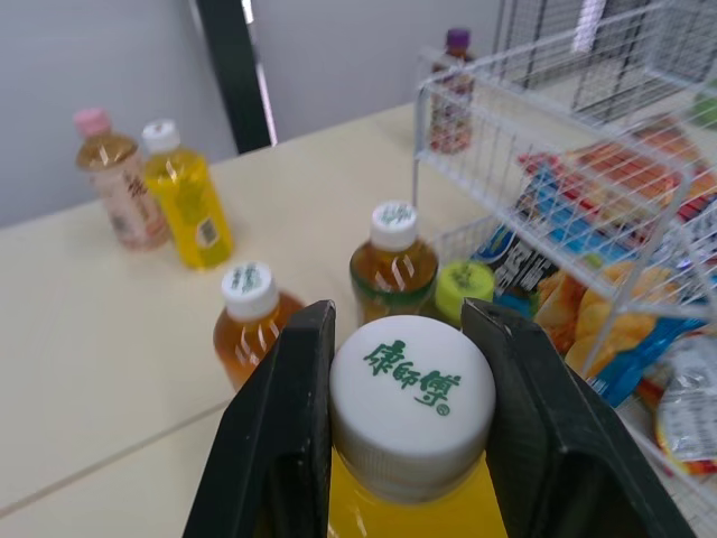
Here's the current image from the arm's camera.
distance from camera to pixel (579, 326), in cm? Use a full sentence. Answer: Pixel (579, 326) has a depth from the camera of 30.7 centimetres.
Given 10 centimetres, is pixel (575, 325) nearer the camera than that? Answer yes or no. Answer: no
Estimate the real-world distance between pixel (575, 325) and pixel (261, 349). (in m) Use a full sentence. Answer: From pixel (575, 325) to pixel (261, 349) it is 0.216 metres.
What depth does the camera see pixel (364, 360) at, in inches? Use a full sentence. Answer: Measured from the camera, pixel (364, 360) is 3.2 inches away.
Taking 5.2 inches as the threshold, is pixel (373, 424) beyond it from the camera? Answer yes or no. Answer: no
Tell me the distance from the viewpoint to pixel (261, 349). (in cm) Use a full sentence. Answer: Seen from the camera, pixel (261, 349) lies at a depth of 25.8 centimetres.
